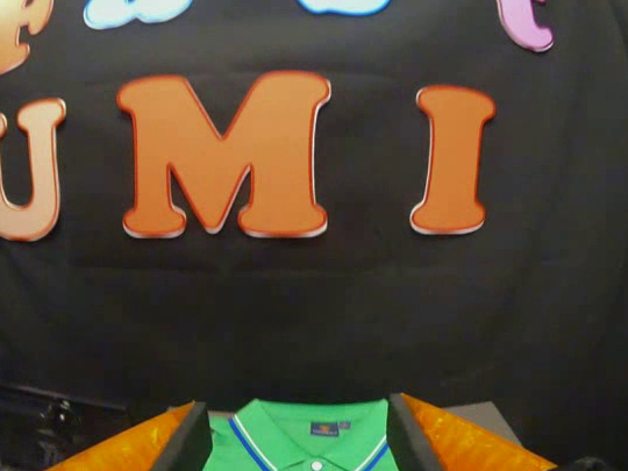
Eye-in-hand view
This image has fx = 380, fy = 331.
At what distance from the camera does the tabletop near 478,413 appear? 410 mm.
Compute the depth of the spot at pixel 451,371 in camera coordinates. 837 mm.
From the camera, how far is the spot at pixel 570,171? 765 mm.
What is the distance between the tabletop near 478,413 and the spot at pixel 537,235, measured point to point? 559 mm.
